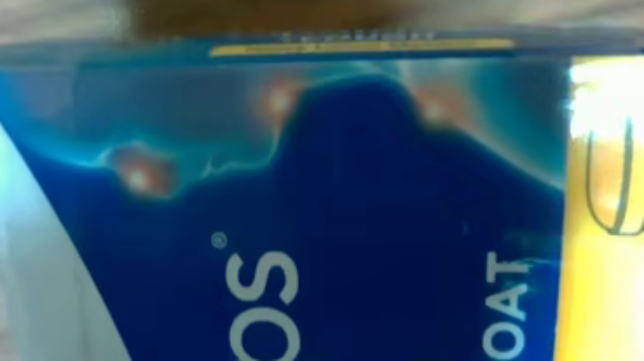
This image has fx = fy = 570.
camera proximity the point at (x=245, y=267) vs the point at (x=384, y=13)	The point at (x=245, y=267)
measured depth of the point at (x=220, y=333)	6.2 centimeters
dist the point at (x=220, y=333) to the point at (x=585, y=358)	3.9 centimeters
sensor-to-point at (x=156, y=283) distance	6.2 centimeters
